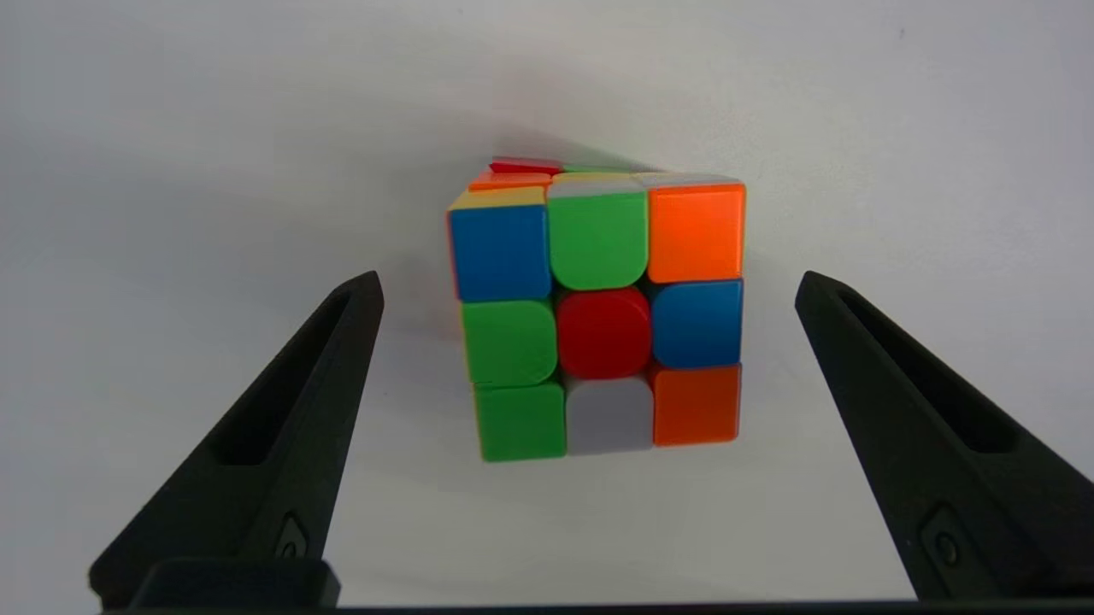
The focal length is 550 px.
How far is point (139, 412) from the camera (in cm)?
17.4
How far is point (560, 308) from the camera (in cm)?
10.7
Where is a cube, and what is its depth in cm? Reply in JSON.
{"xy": [609, 404], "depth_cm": 11.4}
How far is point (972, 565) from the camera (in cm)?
7.0
